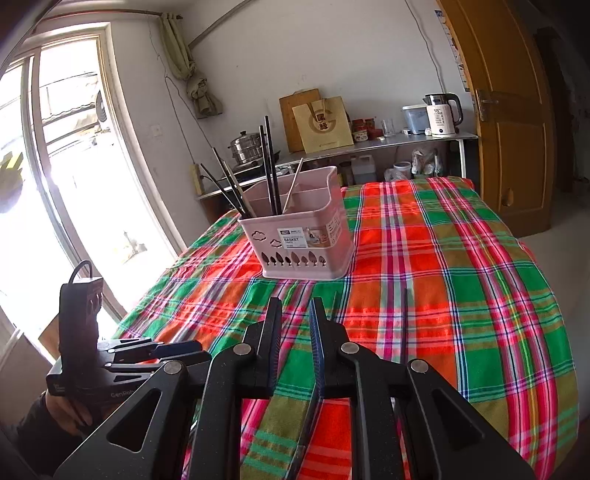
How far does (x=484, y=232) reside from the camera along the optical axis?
0.891 feet

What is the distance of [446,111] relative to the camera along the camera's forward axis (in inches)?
31.13

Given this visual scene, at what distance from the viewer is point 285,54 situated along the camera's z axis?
3.973ft

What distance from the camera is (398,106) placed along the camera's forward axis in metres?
1.210

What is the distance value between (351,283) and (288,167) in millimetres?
1092

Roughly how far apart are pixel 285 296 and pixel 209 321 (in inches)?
5.06

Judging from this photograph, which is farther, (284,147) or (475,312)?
(284,147)

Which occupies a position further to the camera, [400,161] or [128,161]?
[400,161]

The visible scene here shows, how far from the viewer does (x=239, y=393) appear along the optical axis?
6.1cm

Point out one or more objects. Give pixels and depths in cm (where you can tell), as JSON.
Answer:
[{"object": "steamer pot", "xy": [247, 147], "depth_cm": 139.8}, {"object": "wooden door", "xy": [516, 110]}, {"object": "kettle", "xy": [442, 114], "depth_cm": 81.0}]

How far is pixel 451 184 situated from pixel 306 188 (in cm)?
39.2

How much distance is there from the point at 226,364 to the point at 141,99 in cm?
171.4

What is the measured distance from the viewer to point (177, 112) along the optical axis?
1.292 metres

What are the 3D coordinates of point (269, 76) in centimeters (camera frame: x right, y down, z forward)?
(-17.7, -128.2, 134.2)

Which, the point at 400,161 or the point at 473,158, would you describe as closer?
the point at 473,158

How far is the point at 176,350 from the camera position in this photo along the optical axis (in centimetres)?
20.7

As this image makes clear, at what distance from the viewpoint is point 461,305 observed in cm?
20.0

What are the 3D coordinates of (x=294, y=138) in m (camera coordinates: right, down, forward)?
(0.013, -0.794, 1.523)
